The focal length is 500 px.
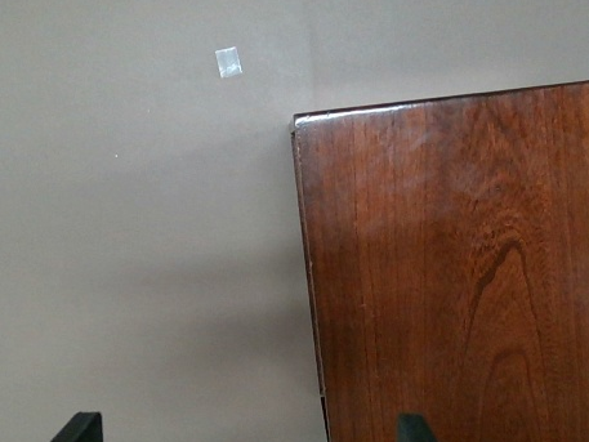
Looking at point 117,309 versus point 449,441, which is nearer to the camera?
point 449,441

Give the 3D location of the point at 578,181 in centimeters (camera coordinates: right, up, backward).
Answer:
(21.5, 3.0, -38.2)

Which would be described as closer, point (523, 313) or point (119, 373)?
point (523, 313)

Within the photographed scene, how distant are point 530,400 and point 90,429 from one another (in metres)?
0.380

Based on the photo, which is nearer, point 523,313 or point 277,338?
point 523,313

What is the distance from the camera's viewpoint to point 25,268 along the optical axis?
23.18 inches

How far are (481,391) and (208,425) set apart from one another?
36.5 centimetres

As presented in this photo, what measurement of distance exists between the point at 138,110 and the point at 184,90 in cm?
5.7

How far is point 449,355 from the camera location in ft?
1.310

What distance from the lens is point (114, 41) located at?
1.820 feet

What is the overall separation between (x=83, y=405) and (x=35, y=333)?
11.0cm

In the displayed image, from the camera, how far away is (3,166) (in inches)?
22.46

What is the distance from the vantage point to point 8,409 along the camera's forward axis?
2.014 feet

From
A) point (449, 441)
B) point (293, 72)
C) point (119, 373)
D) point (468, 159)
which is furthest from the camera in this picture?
point (119, 373)

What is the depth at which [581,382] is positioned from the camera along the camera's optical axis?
0.408m

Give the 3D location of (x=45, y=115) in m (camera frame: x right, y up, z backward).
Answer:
(-0.284, 0.120, -0.564)

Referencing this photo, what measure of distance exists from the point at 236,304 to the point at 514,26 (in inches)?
17.78

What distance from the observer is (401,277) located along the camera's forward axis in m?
0.388

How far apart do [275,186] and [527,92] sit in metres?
0.294

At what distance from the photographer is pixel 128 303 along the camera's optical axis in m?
0.600

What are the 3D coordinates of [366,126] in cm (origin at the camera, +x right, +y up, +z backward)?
(5.3, 6.9, -36.9)

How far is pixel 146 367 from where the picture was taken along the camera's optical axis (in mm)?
613

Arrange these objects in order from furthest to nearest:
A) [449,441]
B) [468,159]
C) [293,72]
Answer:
1. [293,72]
2. [449,441]
3. [468,159]
